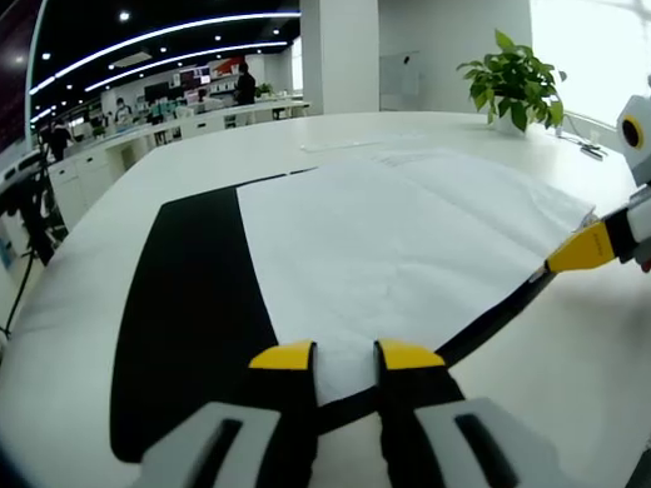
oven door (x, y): No oven door visible
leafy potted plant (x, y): (512, 78)
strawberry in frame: NO
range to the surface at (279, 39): 5.12 m
